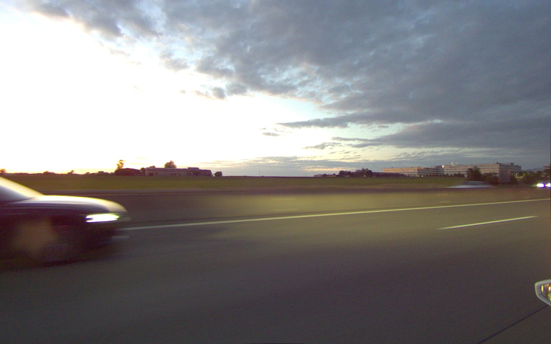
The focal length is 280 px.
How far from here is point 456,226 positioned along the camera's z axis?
863 centimetres

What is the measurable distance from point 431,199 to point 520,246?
9.69m

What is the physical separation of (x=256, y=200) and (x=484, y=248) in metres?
6.76

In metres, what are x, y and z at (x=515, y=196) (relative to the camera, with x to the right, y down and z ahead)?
(17.22, 1.59, 20.42)

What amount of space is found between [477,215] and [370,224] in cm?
600

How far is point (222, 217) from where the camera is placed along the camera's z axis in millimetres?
9315

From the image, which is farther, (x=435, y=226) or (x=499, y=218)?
(x=499, y=218)

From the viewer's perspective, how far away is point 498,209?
13.5 metres

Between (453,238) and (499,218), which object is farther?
(499,218)

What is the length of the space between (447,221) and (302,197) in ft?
16.9

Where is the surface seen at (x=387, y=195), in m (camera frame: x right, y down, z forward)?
(5.40, 1.00, 13.92)

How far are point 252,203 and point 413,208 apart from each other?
807 cm

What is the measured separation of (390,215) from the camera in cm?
1092

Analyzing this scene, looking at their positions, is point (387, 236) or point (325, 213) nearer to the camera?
point (387, 236)

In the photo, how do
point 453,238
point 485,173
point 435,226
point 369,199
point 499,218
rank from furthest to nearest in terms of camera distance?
1. point 485,173
2. point 369,199
3. point 499,218
4. point 435,226
5. point 453,238

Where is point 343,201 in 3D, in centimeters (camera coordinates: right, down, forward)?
(293, 118, 1245)

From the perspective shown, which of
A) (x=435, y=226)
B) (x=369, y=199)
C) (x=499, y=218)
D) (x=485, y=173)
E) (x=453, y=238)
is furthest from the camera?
(x=485, y=173)

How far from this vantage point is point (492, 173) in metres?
71.5

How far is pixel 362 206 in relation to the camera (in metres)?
12.8

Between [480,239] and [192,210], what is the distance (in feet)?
26.4

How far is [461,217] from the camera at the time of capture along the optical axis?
35.1 ft

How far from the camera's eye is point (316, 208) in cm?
1149

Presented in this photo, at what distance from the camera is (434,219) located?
10.1 metres
